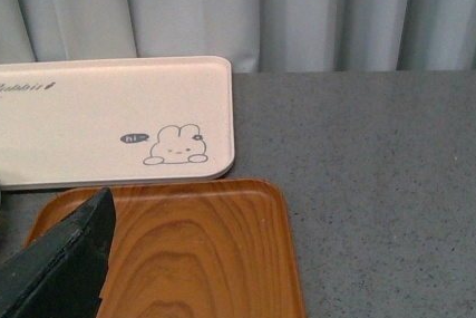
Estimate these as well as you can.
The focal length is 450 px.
jaw tip to the orange tray at (201, 286) distance = 0.27 m
